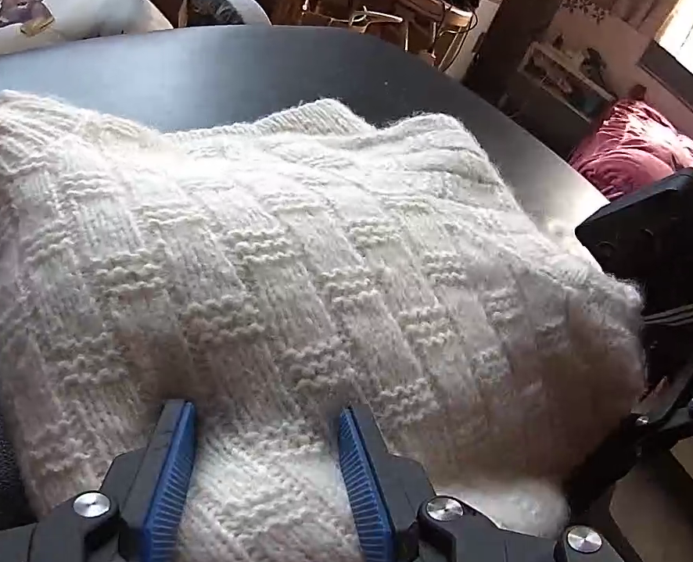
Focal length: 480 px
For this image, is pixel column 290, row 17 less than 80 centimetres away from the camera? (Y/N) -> N
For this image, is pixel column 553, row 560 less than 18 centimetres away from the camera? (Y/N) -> Y
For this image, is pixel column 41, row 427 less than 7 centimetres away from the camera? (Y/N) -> N
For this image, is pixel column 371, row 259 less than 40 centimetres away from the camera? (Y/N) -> Y
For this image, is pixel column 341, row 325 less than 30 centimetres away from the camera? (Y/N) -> Y
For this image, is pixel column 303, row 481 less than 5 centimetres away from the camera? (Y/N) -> N
